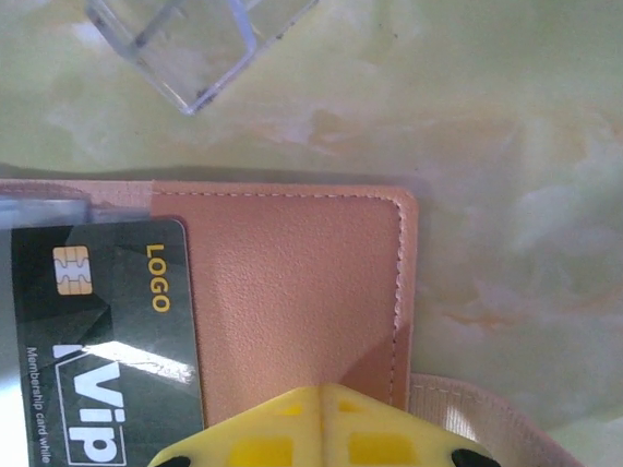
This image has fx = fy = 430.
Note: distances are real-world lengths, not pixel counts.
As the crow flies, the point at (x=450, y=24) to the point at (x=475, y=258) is two inches.
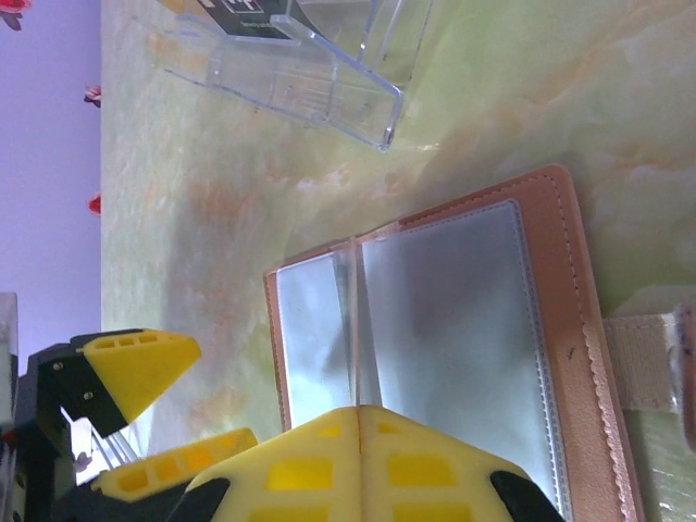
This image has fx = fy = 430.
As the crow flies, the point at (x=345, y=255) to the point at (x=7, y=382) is five inches.
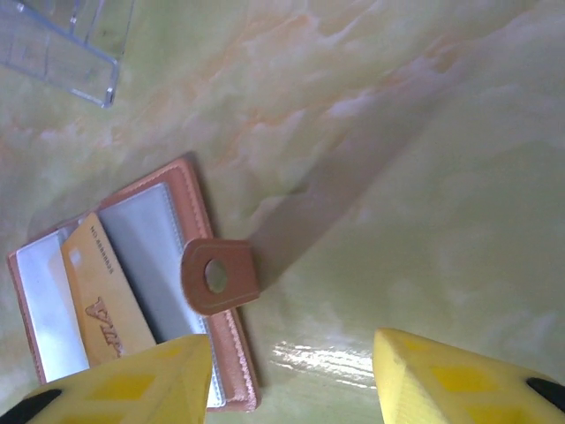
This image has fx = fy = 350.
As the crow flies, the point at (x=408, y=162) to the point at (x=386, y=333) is two inches.
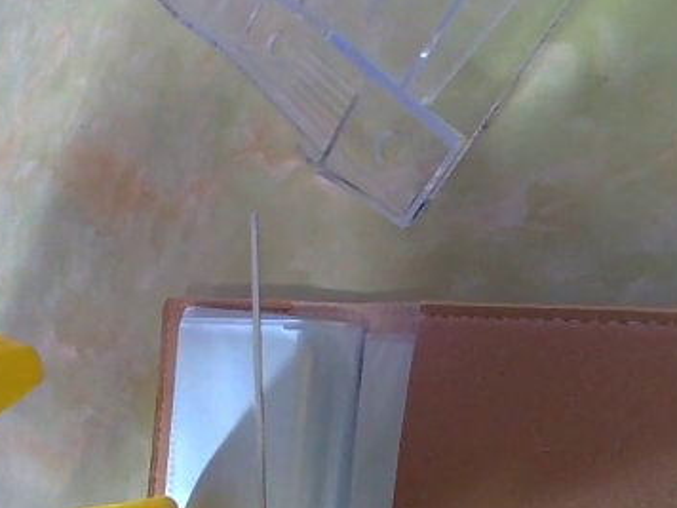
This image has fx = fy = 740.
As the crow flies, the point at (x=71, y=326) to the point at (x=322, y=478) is seven inches.
